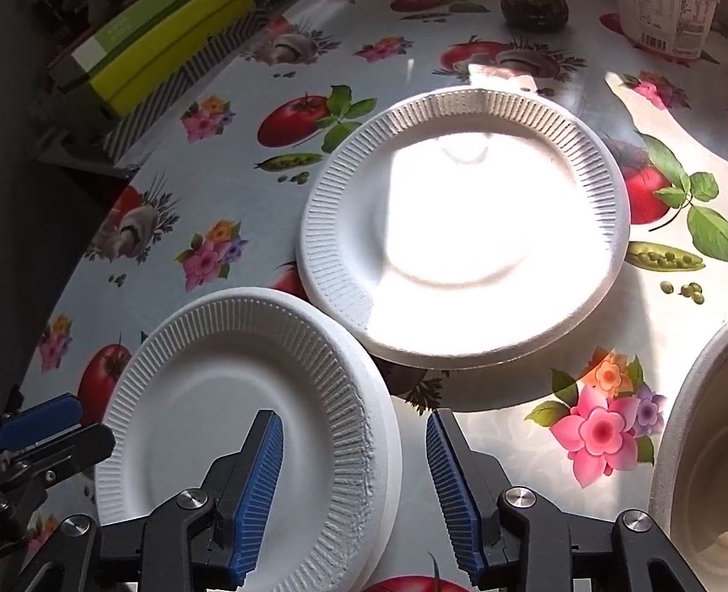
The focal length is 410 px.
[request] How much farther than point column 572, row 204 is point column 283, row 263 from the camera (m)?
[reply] It's 0.051 meters farther away.
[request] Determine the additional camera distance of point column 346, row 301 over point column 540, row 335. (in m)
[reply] By about 0.044 meters.
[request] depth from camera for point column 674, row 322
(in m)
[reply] Point column 674, row 322 sits about 0.146 meters away.
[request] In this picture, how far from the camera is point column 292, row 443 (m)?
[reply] I'd estimate 0.165 meters.
